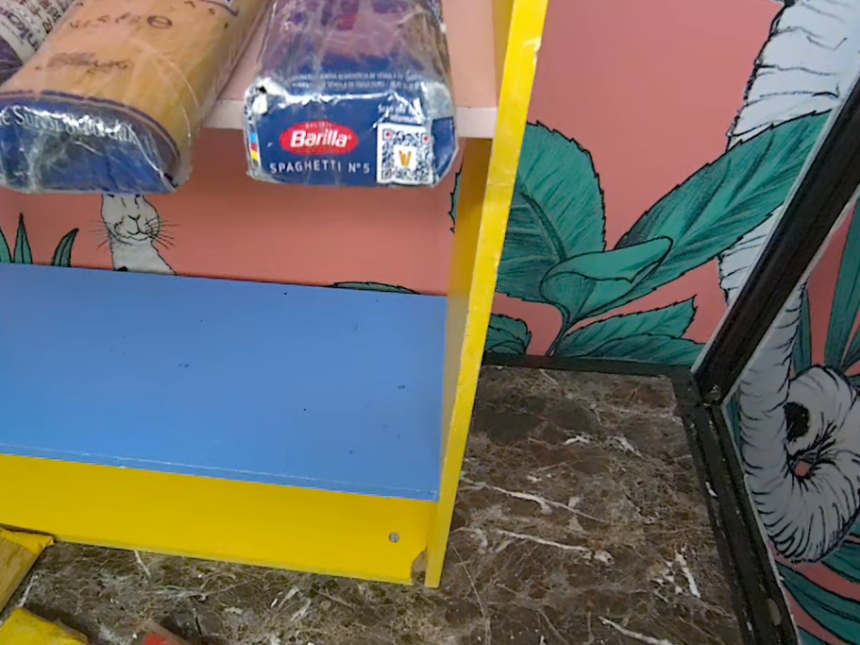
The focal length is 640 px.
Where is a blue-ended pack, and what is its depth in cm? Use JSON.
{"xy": [349, 101], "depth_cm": 20.6}
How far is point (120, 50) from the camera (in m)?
0.228
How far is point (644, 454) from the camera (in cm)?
64.7
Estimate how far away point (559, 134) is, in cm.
58.3
